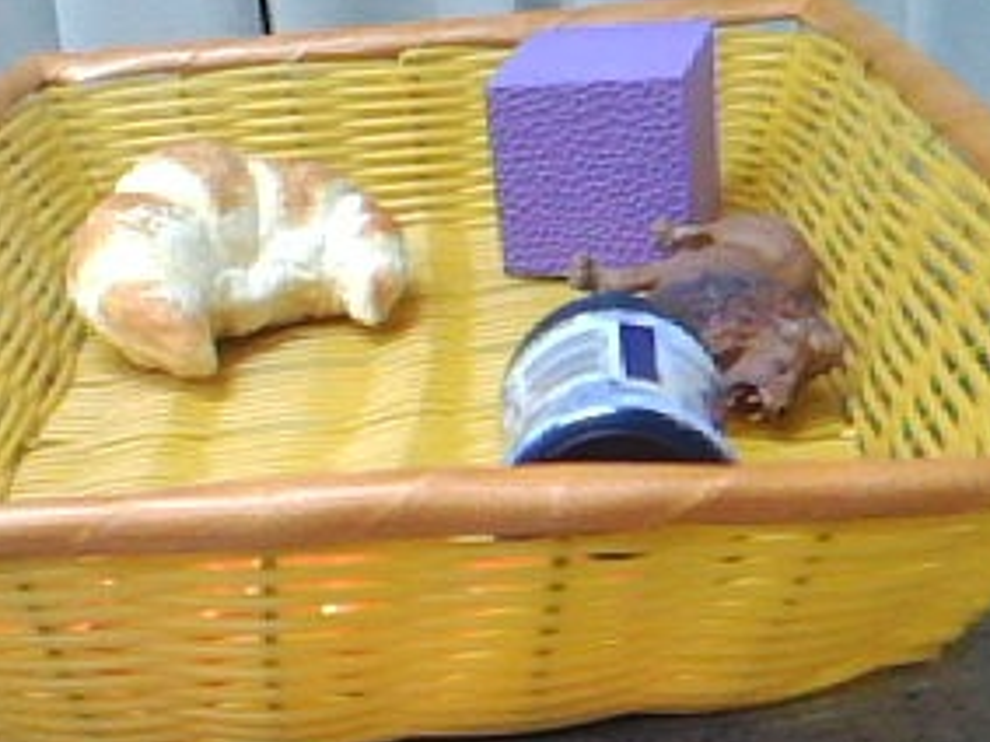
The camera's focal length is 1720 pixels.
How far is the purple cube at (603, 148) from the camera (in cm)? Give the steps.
Actual span ≈ 6.6 cm
Edge pixels: (494, 154), (714, 142)
Apparent span = √((714 − 494)² + (154 − 142)²) = 220 px
Depth = focal length × actual span / apparent span = 1720 × 6.6 / 220 = 51.6 cm
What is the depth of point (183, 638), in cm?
27.3
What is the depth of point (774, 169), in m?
0.560
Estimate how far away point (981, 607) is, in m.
0.289
